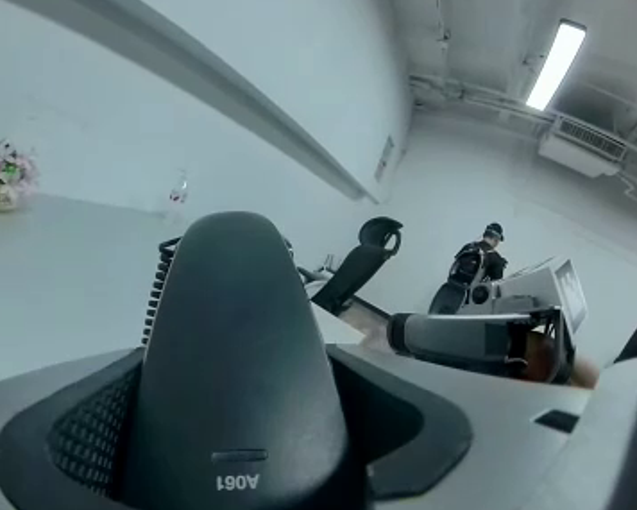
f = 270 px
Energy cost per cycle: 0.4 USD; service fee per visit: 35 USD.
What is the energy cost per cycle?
0.4 USD
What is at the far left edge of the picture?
It is a bunch of pink and white flowers in a small pot or vase.
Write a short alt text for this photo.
A tilted wrist-camera view of a dark gripper over a pale table, with a person in a dark cap in the background of a white room.
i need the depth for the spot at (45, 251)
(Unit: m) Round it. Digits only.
0.4
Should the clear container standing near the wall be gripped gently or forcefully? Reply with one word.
Gently
